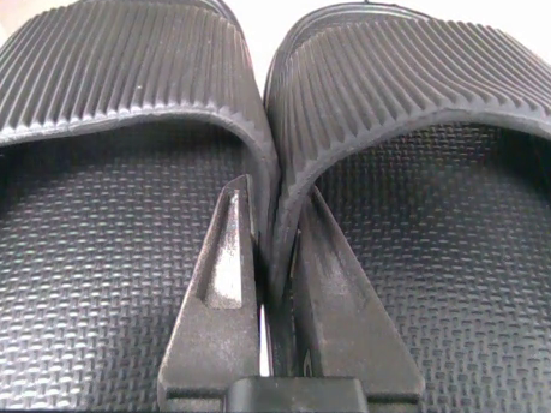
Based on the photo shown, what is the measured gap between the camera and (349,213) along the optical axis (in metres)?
0.151

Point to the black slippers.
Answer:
[88,282]

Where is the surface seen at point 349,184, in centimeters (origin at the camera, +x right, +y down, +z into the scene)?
(2.8, -0.8, 15.3)

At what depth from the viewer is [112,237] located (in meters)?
0.134

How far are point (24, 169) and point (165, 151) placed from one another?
53mm

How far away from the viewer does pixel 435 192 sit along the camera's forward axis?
0.525ft

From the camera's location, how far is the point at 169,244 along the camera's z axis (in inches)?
5.21

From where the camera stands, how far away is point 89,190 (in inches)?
5.56

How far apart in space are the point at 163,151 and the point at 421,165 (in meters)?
0.102

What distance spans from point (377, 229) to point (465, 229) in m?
0.035

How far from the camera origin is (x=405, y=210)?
155 millimetres

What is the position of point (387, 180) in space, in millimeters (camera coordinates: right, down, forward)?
(43, -10, 158)

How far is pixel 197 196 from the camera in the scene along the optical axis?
0.473 ft

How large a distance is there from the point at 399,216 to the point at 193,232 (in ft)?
0.255

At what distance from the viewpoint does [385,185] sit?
15.7cm
